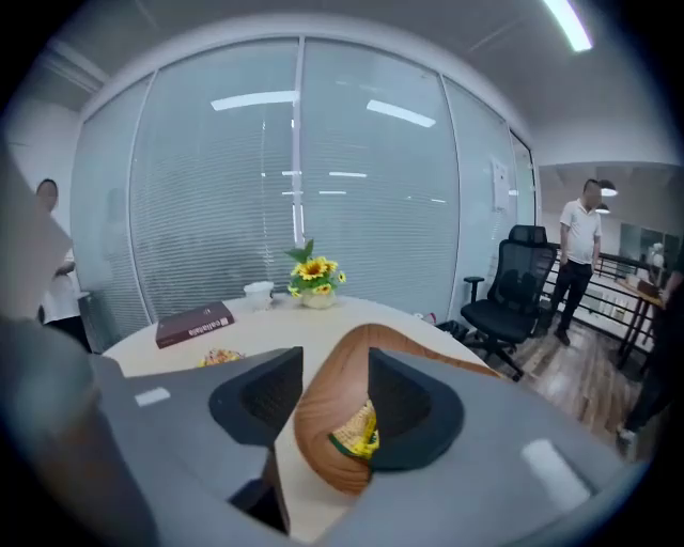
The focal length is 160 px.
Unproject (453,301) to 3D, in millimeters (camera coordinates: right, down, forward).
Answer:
(895, 246, 1105)

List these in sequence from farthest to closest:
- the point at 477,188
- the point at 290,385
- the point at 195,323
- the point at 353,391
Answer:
the point at 477,188 > the point at 195,323 > the point at 353,391 > the point at 290,385

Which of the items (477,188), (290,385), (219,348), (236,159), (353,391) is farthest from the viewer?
(477,188)

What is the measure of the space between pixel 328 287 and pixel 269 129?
0.84 m

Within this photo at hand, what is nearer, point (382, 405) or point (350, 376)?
point (382, 405)

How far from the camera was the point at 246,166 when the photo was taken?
2.126 feet

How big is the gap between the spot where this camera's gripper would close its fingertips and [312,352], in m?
0.27

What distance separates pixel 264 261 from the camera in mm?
775

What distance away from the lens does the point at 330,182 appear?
29.16 inches

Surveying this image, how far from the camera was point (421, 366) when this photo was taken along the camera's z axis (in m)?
0.07

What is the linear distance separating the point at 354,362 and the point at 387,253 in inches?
28.91

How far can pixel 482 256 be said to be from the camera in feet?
3.60

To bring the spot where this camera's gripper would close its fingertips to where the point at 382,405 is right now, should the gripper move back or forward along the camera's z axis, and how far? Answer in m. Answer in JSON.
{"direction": "back", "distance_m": 0.028}

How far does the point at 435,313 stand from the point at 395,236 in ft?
2.23

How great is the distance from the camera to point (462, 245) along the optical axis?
100.9 centimetres

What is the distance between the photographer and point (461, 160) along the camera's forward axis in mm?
859

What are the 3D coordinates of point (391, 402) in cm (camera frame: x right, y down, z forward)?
(2.8, 7.1, 7.1)

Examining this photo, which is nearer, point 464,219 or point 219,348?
point 219,348

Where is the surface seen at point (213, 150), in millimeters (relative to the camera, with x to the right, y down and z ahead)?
(-651, -620, 581)

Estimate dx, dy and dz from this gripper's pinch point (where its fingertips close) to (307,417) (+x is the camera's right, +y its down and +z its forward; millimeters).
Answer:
(-31, 119, 41)

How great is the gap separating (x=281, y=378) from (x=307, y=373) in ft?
0.81

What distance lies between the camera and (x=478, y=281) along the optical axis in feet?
3.42

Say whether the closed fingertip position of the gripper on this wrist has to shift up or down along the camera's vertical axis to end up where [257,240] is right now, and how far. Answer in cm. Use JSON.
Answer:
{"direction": "up", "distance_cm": 20.1}

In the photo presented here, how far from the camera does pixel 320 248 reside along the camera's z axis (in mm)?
805

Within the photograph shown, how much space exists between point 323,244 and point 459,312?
123.5cm

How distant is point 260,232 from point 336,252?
396 millimetres

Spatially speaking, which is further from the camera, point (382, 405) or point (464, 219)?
point (464, 219)
